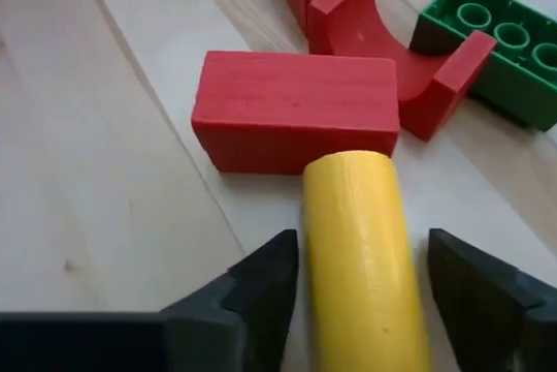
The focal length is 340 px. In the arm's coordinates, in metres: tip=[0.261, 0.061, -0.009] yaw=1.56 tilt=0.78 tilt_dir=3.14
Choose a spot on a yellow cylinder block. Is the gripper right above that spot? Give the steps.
Yellow cylinder block: pixel (361, 257)
Where the gripper would land: (360, 244)
Offset right in the picture ≈ -0.002 m
Offset up in the picture ≈ -0.010 m
Picture right, in the arm's axes = (cos(yaw), sin(yaw)) = (cos(1.56), sin(1.56)) = (0.011, 1.000)
Picture up, in the arm's axes = (-sin(yaw), cos(yaw)) = (-1.000, 0.011)
Move = offset right * picture right + offset up * picture up = -0.002 * (0.011, 1.000) + (-0.010) * (-1.000, 0.011) = (0.010, -0.002) m
Target = tip + move = (0.261, 0.061) + (0.010, -0.002) = (0.271, 0.059) m
Length of the move = sqrt(0.010^2 + (-0.002)^2) = 0.010 m
Lined up (within 0.02 m)? 0.010 < 0.02, so yes
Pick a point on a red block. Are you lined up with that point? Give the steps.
Red block: pixel (294, 109)
Where the gripper would land: (360, 244)
Offset right in the picture ≈ -0.020 m
Offset up in the picture ≈ 0.033 m
Picture right, in the arm's axes = (cos(yaw), sin(yaw)) = (cos(1.56), sin(1.56)) = (0.011, 1.000)
Picture up, in the arm's axes = (-sin(yaw), cos(yaw)) = (-1.000, 0.011)
Move = offset right * picture right + offset up * picture up = -0.020 * (0.011, 1.000) + 0.033 * (-1.000, 0.011) = (-0.033, -0.020) m
Target = tip + move = (0.261, 0.061) + (-0.033, -0.020) = (0.228, 0.041) m
Length of the move = sqrt((-0.033)^2 + (-0.020)^2) = 0.039 m
Lined up (within 0.02 m)? 0.039 >= 0.02, so no
